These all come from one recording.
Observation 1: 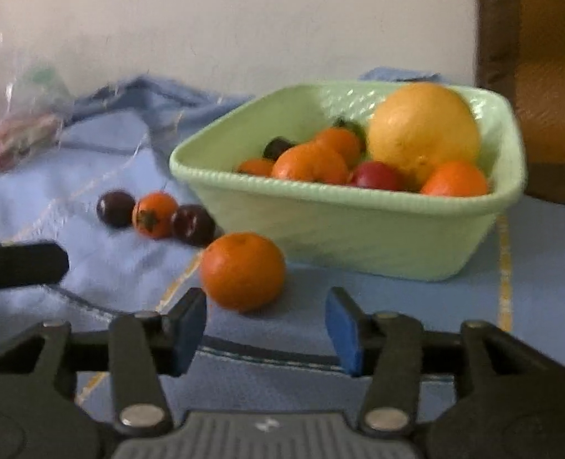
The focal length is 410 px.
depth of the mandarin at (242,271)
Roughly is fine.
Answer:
about 7 inches
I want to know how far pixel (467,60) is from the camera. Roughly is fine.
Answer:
about 13 inches
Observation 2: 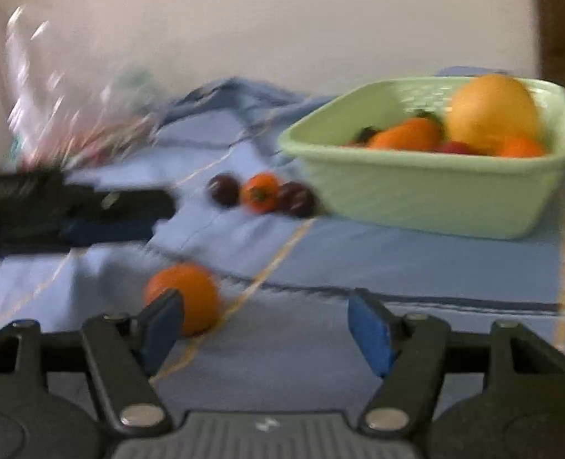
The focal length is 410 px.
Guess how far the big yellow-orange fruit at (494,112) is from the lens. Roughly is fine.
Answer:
about 9 inches
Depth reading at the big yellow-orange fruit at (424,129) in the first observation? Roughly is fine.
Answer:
about 8 inches
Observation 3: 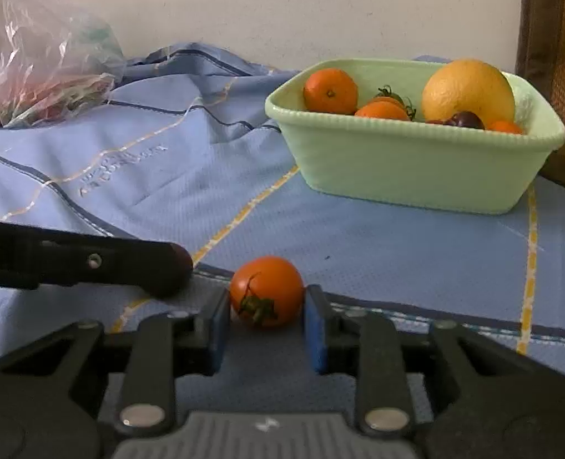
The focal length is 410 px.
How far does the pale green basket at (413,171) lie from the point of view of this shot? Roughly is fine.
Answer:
about 8 inches
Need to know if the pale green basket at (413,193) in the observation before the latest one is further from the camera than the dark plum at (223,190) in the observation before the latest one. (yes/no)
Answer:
no
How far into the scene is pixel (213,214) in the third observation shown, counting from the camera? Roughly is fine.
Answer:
about 9 inches
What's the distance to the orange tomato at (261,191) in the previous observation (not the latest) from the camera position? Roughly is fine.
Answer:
about 11 inches
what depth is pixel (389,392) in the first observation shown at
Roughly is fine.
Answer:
about 3 inches
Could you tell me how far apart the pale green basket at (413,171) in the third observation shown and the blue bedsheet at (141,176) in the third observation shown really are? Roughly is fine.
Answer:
about 7 inches
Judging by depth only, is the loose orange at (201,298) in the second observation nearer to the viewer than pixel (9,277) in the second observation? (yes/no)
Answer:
yes
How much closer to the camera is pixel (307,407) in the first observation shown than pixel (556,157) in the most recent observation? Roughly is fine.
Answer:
4 inches
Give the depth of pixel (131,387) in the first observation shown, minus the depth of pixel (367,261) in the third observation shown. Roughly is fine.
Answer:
-5 inches
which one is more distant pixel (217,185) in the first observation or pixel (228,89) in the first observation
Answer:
pixel (228,89) in the first observation
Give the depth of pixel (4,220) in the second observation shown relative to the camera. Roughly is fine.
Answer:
about 6 inches
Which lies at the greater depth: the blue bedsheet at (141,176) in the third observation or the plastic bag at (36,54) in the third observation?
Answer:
the plastic bag
